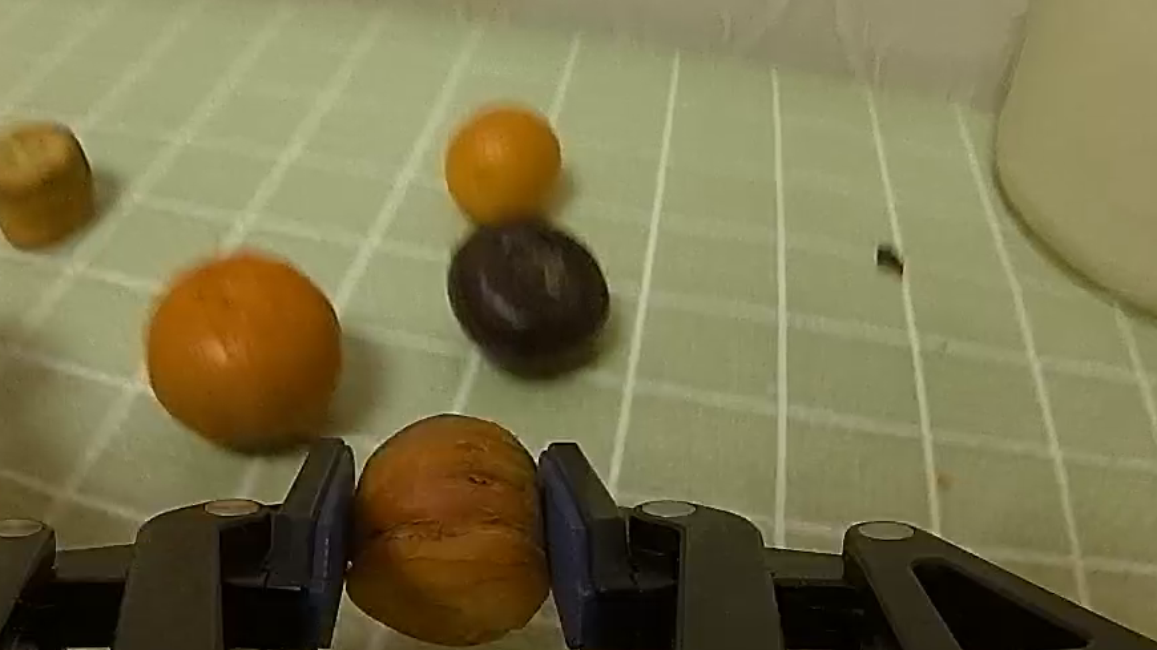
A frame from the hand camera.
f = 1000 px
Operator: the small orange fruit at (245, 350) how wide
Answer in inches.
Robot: 1.7 inches
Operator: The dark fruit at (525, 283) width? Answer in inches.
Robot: 1.5 inches
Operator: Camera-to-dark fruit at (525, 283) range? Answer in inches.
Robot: 9.2 inches
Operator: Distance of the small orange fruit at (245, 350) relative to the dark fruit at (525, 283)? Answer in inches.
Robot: 2.7 inches
